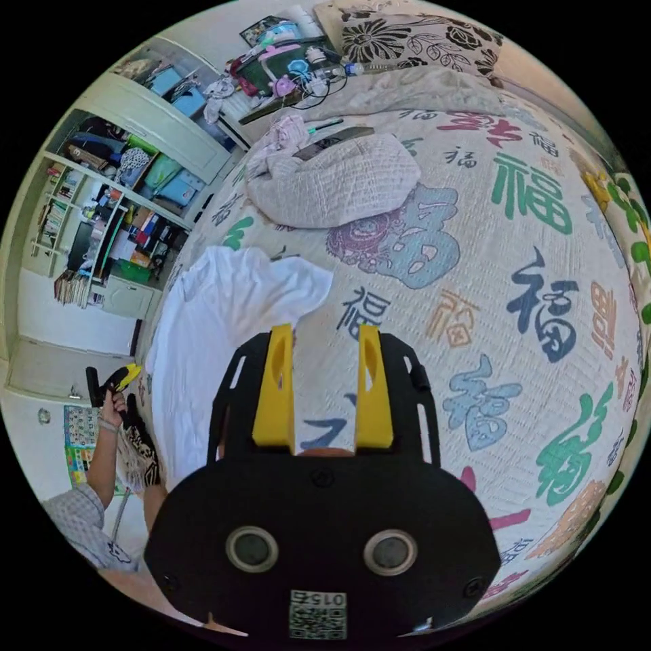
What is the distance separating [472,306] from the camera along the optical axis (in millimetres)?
143

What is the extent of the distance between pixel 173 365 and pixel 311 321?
36.3 cm

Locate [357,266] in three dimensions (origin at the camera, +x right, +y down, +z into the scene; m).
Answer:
(0.033, -0.069, 0.201)

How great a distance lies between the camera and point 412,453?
0.175 ft

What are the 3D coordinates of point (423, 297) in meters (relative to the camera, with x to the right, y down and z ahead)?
(0.091, -0.031, 0.166)

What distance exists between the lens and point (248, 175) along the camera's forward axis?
293mm

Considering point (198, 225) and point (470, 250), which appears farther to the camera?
point (198, 225)

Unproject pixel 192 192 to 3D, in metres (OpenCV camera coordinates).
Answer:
(-1.254, -1.282, 1.233)

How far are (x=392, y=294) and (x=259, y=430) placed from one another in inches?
6.48

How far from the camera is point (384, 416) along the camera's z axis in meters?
0.066

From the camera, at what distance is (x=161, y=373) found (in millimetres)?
375

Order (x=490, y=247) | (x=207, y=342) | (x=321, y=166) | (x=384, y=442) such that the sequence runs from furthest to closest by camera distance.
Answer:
1. (x=207, y=342)
2. (x=321, y=166)
3. (x=490, y=247)
4. (x=384, y=442)

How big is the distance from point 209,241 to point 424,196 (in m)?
0.436

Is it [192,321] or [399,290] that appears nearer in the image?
[399,290]

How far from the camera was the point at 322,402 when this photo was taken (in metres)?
0.188

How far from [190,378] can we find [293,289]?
26.8cm

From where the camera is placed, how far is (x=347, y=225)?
0.219 m

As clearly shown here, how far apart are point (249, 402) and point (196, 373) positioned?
0.308 m

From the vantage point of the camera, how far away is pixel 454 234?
0.525 ft

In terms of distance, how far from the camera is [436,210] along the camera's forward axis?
0.172 meters

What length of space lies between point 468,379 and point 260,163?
456 millimetres

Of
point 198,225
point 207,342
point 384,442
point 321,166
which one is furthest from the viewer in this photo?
point 198,225

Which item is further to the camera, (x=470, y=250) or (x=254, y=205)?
(x=254, y=205)
